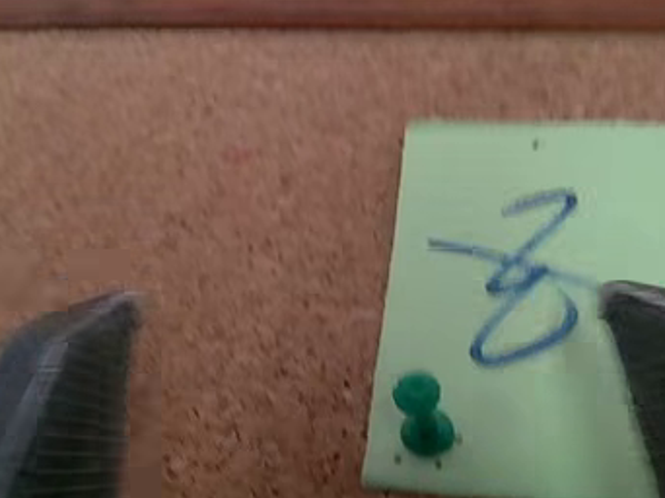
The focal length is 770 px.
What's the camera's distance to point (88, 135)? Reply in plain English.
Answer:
18.7 centimetres.
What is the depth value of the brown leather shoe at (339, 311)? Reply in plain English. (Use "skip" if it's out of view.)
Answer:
skip
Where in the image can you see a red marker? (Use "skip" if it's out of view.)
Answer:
skip
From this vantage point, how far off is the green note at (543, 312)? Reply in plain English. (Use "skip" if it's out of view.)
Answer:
It's about 13.4 centimetres away.
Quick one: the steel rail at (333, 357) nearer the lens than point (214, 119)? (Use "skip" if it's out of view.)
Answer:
skip
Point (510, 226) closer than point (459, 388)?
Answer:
No
